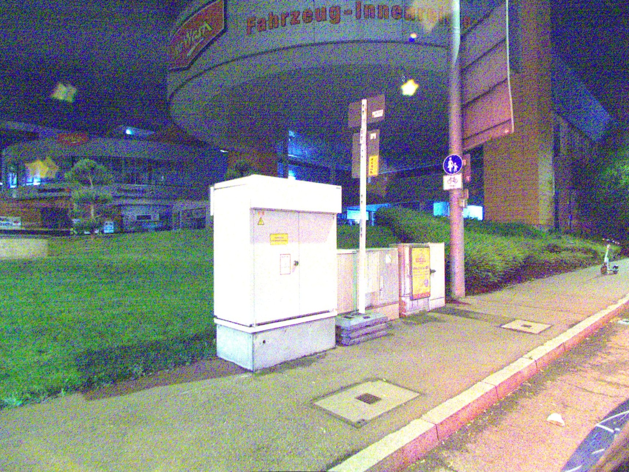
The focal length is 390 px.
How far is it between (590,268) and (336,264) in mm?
15050

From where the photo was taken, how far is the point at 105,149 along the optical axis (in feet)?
152

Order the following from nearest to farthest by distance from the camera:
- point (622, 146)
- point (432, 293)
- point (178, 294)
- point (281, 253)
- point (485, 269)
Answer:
point (281, 253)
point (178, 294)
point (432, 293)
point (485, 269)
point (622, 146)

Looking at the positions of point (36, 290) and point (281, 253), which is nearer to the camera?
point (281, 253)

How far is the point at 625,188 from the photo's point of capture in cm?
2937

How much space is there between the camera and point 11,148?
48.6 m

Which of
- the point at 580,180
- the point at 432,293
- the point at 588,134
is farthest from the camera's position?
the point at 588,134

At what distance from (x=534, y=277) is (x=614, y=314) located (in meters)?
4.99

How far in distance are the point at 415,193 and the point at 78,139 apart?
41.0 m

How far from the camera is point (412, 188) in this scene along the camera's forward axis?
46656 millimetres

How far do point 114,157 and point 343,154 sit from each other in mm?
28716

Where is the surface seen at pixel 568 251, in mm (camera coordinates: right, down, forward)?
(11259, 639, 17947)

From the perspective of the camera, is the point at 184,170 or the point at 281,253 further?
the point at 184,170

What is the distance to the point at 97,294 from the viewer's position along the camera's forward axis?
5.44 m

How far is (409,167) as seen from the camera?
2296 inches

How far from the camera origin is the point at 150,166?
48198 mm

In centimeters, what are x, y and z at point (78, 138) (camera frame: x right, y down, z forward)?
(-2865, -1138, 4577)

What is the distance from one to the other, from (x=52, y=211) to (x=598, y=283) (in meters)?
64.3

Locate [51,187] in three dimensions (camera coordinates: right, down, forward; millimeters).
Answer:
(-32233, -5696, 46157)

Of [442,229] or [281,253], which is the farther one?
[442,229]

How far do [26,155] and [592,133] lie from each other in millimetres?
64599

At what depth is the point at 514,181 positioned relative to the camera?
25.5 m

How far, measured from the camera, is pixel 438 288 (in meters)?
7.37
